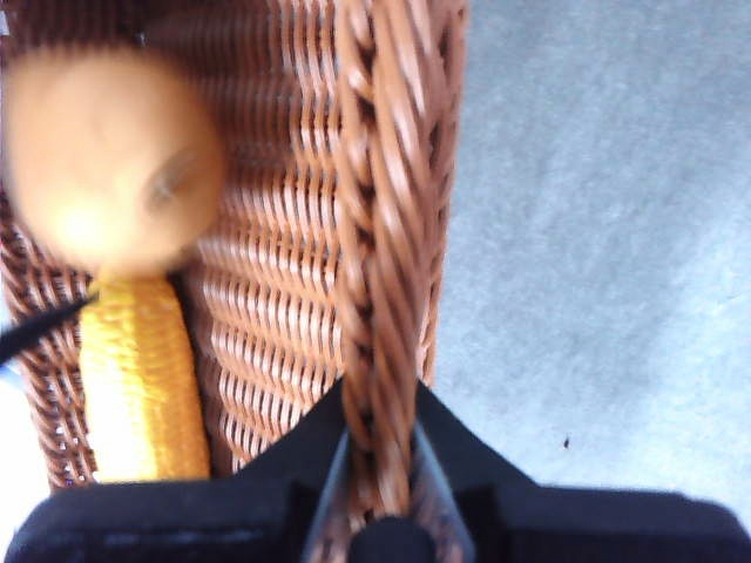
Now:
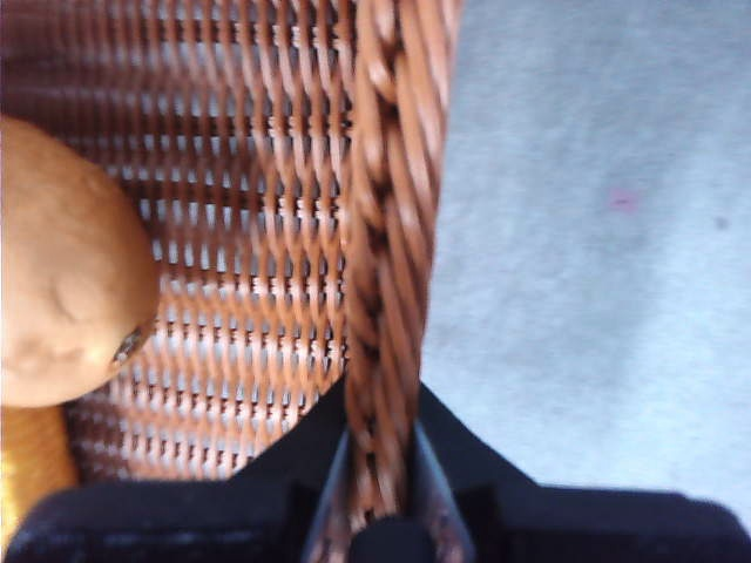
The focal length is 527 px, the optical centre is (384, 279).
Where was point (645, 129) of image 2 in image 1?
out of view
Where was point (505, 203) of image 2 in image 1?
[684, 212]
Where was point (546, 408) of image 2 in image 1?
[678, 440]
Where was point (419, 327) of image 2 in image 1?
moved
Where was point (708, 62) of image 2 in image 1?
out of view
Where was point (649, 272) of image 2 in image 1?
out of view
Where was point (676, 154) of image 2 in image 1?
out of view
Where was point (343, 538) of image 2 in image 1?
on the gripper
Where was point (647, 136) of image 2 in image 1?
out of view
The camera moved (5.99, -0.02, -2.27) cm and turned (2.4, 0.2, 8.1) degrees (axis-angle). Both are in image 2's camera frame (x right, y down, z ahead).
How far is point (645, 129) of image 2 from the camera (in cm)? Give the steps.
Same point in image 1: out of view, so can't triangulate
Depth by eye ≈ 20.9 cm
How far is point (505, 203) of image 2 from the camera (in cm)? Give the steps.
Same point in image 1: (684, 212)
Lens distortion: small
Corrected for the turn = (684, 212) rotated by (-2.4, -0.2, -8.1) degrees = (669, 193)
Parallax in x = 669 - 505 = 164 px
Pixels from centre = 669 - 384 = 285 px
Depth = (focal length * move right - pixels from centre * move ahead) / parallax = (527 * 5.99 - 285 * (-2.27)) / 164 = (3156.73 - (-646.95)) / 164 = 3803.68 / 164 = 23.2 cm
